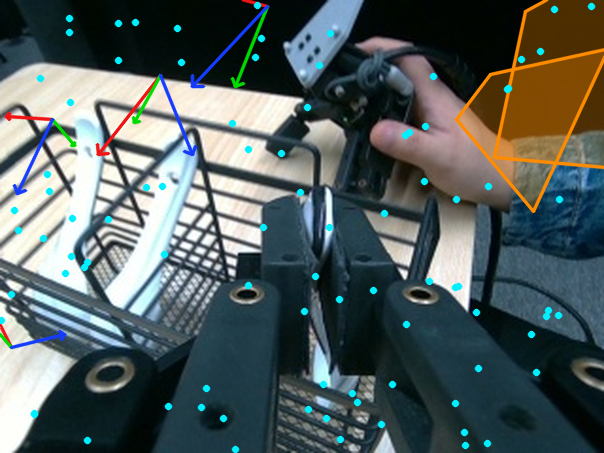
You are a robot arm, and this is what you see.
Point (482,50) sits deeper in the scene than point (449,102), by 562 mm.
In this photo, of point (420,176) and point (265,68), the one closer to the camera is point (420,176).
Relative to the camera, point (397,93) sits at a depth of 287 mm.
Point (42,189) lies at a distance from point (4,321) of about 144 mm.
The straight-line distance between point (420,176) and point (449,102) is 91 mm.
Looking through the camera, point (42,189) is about 371 mm away.
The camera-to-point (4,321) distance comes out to 276 mm.
